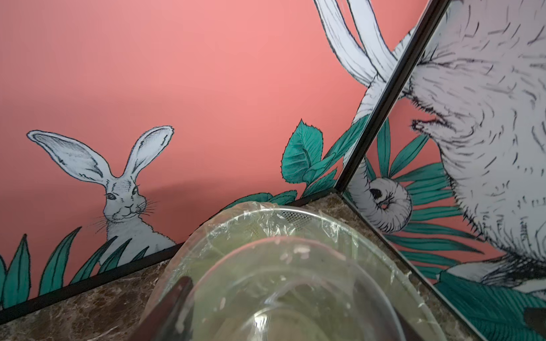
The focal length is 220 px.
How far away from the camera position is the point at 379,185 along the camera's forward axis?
74.8 cm

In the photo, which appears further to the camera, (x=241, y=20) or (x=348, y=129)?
(x=348, y=129)

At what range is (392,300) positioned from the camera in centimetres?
24.6

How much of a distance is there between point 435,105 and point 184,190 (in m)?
0.65

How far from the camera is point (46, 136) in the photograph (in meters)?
0.28

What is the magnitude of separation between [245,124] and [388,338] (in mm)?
413

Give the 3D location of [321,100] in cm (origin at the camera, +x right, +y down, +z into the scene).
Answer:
(11.9, -16.1, 54.0)

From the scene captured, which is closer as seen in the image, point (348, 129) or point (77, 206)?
point (77, 206)

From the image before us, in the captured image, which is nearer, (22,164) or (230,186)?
(22,164)

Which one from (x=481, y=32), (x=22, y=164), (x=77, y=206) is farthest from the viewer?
(x=481, y=32)

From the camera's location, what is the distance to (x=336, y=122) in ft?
2.04

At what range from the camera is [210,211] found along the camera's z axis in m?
0.54

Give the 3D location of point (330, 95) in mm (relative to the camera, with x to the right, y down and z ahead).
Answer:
(142, -175, 546)

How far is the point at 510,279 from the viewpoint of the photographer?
52.1 centimetres

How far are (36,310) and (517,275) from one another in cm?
95.5

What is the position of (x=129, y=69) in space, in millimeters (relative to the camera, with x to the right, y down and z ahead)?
(-187, -124, 286)

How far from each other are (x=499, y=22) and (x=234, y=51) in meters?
0.57

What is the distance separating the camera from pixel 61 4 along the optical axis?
0.724 feet

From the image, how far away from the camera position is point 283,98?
466 millimetres

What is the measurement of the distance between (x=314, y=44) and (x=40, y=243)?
0.56 m

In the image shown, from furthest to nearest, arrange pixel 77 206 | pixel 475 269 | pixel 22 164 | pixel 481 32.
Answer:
pixel 475 269, pixel 481 32, pixel 77 206, pixel 22 164

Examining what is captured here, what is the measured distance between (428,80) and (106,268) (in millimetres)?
862

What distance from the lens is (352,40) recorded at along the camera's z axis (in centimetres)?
47.8
